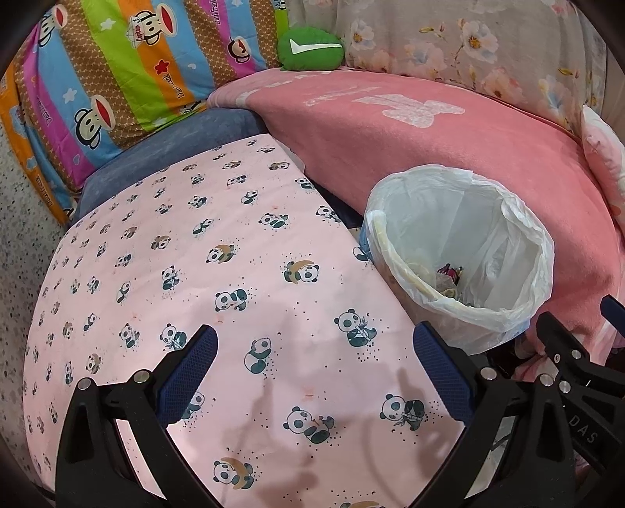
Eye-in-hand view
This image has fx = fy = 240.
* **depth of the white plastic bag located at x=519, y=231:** 24.7 centimetres
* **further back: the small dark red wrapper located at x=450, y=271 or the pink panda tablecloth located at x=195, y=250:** The small dark red wrapper
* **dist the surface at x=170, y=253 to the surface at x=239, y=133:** 62.2 centimetres
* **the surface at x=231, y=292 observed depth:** 23.3 centimetres
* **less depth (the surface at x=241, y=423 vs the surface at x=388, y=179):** The surface at x=241, y=423
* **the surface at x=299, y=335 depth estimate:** 19.8 centimetres
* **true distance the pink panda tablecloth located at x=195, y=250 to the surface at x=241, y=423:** 21.0 centimetres
